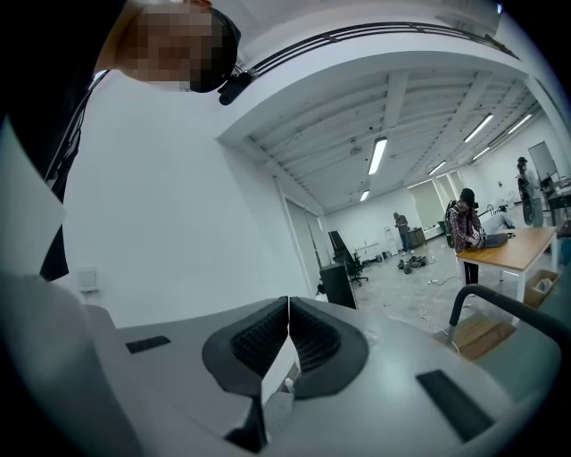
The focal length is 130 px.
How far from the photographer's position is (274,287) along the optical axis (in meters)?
1.16

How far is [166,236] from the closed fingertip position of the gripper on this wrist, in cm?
72.4

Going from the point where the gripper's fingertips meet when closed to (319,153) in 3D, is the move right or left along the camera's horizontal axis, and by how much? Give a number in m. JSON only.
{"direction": "right", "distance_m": 0.511}

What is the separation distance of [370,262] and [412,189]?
3354mm

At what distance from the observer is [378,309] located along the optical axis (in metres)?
1.94

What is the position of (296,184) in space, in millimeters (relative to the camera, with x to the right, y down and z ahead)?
(149, -1033, 2813)

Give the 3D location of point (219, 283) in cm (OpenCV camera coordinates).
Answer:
(-41.1, 30.2, 71.4)

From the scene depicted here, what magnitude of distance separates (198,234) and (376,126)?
2631 millimetres

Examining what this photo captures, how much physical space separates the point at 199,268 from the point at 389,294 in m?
3.20

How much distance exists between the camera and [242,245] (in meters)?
0.99

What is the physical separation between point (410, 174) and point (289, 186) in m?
4.68

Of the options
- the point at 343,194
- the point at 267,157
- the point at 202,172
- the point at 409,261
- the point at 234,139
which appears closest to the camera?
the point at 202,172

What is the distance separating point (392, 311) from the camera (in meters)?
1.69

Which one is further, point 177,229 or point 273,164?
point 273,164

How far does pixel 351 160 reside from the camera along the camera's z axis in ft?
8.05

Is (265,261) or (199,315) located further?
(265,261)

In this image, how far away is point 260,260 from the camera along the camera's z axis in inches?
44.14

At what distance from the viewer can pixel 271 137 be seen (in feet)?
4.97

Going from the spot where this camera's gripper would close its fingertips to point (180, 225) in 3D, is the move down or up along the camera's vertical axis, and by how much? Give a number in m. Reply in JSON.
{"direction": "up", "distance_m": 0.089}

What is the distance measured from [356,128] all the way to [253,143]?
59.17 inches

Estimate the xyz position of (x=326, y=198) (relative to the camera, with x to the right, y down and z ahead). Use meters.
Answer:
(1.224, -1.129, 4.384)

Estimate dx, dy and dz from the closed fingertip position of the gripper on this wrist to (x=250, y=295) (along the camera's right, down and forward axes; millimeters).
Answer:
(-273, 400, 778)

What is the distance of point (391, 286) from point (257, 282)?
3116mm

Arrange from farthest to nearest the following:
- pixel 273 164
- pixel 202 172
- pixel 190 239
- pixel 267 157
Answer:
pixel 273 164
pixel 267 157
pixel 202 172
pixel 190 239

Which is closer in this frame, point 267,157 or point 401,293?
point 267,157

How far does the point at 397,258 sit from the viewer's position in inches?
165.40

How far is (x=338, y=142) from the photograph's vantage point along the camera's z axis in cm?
185.6
